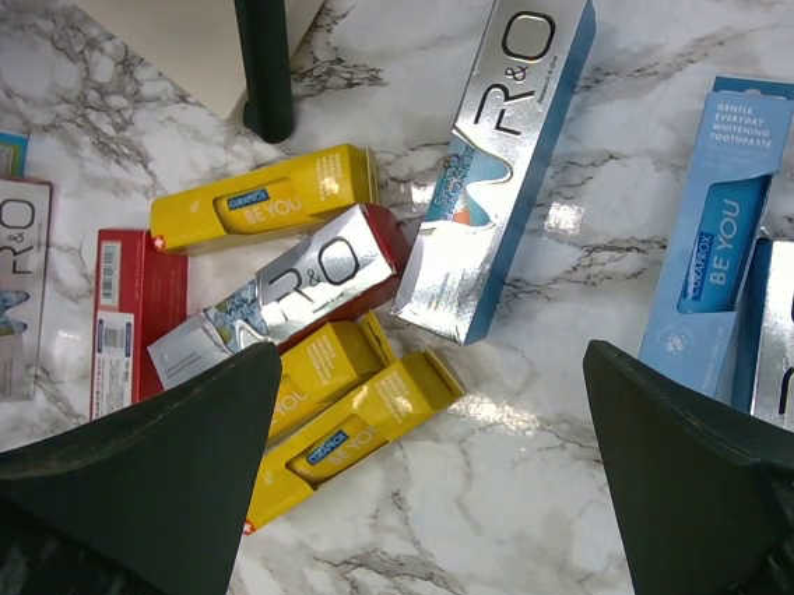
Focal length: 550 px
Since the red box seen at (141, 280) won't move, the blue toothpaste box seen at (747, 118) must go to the left in the image to meet it.
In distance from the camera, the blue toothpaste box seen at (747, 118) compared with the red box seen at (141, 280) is closer.
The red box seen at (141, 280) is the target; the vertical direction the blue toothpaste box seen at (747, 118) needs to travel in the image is down.
